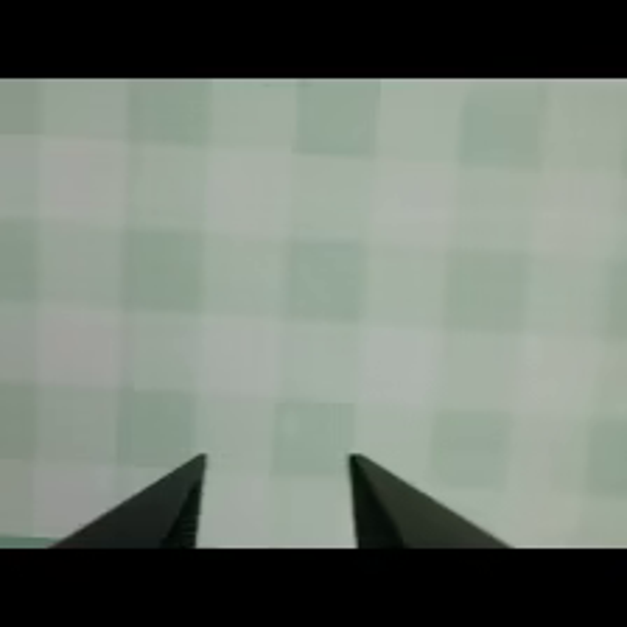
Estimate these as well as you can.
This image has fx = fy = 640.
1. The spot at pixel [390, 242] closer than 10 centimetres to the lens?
No
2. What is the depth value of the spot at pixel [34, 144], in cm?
31.4 centimetres
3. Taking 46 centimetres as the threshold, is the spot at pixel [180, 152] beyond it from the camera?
No
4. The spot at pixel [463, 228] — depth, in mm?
322 millimetres
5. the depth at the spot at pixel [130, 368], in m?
0.325 metres
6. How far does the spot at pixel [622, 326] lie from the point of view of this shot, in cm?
32.8 centimetres
